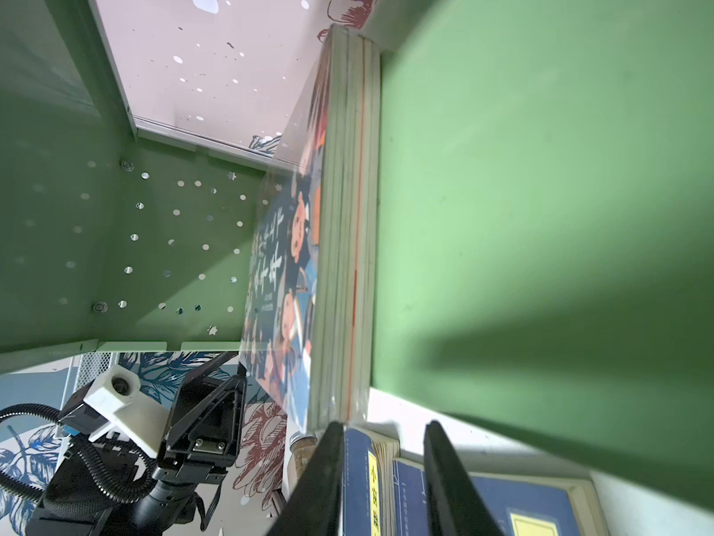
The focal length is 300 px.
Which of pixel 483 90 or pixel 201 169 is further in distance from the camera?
pixel 201 169

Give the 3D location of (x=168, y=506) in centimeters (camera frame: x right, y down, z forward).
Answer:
(-18.9, 22.5, 32.7)

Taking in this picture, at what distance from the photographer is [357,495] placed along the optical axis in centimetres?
35.1

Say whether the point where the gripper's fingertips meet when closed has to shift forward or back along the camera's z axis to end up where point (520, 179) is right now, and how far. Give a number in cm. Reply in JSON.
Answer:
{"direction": "back", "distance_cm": 3.3}

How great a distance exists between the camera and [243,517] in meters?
0.70

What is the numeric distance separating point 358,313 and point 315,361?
25mm

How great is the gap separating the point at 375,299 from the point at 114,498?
1.194ft

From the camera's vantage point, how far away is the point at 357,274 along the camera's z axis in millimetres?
129

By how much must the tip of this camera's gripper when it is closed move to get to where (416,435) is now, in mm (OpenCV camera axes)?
(51, 102, 194)

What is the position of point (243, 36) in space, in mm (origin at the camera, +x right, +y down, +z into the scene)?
(-169, -329, 468)

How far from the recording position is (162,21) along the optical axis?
1.512ft

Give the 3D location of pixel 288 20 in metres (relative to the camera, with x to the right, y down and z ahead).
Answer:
(-0.095, -0.330, 0.433)

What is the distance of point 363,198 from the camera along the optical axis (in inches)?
5.17

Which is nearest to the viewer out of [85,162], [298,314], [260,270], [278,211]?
[298,314]

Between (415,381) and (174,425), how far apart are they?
11.55 inches

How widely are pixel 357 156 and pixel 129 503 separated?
0.40m

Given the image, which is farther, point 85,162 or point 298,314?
point 85,162

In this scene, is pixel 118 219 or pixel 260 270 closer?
pixel 260 270

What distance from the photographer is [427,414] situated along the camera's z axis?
0.907 ft

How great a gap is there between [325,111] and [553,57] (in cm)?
9.5

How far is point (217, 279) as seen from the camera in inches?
13.19

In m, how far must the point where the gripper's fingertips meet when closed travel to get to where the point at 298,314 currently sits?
0.07

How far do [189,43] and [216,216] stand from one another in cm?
33.3

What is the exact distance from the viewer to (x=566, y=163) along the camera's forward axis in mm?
53

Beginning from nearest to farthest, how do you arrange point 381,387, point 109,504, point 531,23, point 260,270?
point 531,23 < point 381,387 < point 260,270 < point 109,504

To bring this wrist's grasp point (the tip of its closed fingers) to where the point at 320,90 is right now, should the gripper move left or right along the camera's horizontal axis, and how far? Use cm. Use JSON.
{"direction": "left", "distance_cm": 2.4}

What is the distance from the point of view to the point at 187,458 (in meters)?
0.31
